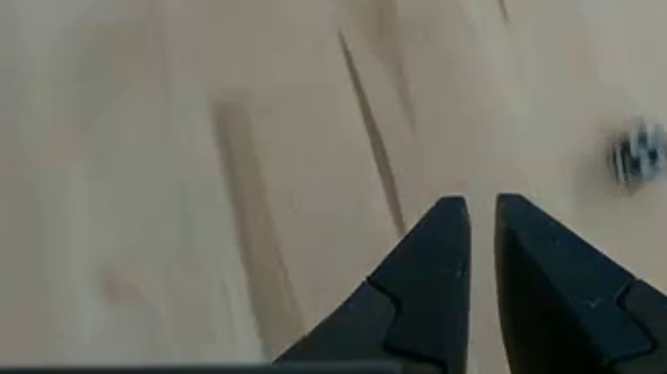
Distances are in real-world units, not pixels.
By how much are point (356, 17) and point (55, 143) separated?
97 millimetres

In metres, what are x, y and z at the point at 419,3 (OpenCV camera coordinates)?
(0.029, -0.061, 0.215)

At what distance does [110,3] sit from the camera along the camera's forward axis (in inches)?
8.62

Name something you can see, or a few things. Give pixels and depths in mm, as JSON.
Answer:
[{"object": "tiny black die", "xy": [643, 155], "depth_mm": 194}]

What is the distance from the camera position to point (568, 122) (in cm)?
20.1

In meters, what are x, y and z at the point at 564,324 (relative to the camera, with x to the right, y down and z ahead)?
(0.025, 0.015, 0.071)

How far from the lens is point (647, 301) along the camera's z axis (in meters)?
0.069

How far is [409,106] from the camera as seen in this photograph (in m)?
0.204

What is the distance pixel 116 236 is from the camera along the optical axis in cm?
19.6

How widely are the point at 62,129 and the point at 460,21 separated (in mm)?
126

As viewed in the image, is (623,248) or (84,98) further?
(84,98)

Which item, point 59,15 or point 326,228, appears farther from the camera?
point 59,15

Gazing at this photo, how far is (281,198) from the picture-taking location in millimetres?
197

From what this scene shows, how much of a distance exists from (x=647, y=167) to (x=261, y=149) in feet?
0.386

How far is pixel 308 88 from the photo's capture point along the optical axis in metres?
0.207

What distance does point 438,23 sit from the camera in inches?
8.38

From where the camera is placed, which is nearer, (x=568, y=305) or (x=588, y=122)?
(x=568, y=305)

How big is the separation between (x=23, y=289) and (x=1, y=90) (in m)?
0.061
